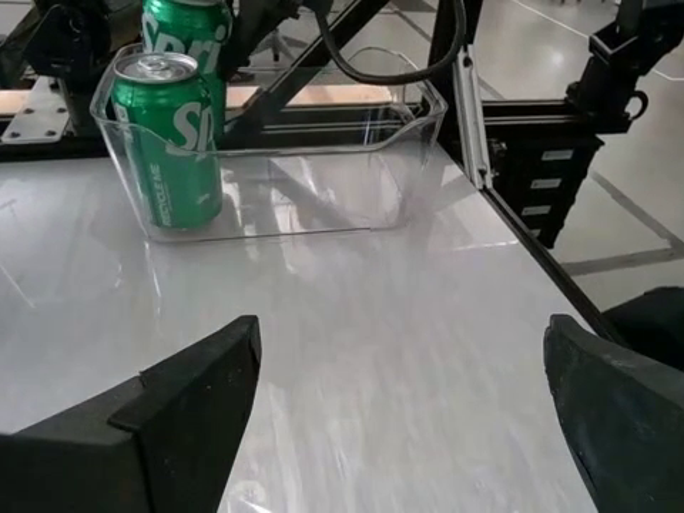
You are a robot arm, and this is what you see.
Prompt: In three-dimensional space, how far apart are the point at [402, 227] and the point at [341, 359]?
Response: 15.7 centimetres

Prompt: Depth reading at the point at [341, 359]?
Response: 29.8 centimetres

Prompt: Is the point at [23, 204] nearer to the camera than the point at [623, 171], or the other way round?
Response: the point at [23, 204]

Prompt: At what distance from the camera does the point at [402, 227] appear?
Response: 41.3 centimetres

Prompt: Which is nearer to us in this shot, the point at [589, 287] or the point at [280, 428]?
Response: the point at [280, 428]

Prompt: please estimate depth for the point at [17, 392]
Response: 26.8 centimetres

